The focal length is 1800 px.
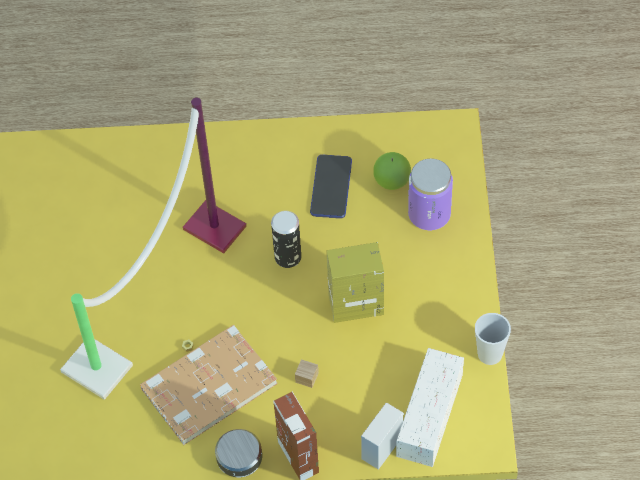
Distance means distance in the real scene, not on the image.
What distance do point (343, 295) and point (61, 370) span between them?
55.2cm

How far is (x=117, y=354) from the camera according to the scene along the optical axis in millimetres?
3412

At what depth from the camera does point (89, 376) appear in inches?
133.44

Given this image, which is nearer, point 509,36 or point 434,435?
point 434,435

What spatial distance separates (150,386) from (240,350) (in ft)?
0.599

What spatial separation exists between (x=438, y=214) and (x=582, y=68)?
1.353 m

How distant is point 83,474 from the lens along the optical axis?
3300mm

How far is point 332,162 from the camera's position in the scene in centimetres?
363.8

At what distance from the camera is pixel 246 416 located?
3.352 meters

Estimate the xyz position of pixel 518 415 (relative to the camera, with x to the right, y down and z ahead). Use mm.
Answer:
(462, 409, 4190)

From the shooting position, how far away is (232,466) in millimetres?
3261

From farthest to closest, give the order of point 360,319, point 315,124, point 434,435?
point 315,124 → point 360,319 → point 434,435

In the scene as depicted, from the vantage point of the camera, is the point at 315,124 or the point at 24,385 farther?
the point at 315,124

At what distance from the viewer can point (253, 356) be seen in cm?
339.7

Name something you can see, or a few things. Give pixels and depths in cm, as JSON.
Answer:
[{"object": "can", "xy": [286, 239], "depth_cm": 342.4}]

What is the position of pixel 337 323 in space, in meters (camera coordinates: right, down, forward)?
(0.034, 0.160, 3.451)

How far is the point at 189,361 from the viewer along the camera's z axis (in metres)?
3.395

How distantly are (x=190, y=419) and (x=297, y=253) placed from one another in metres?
0.395
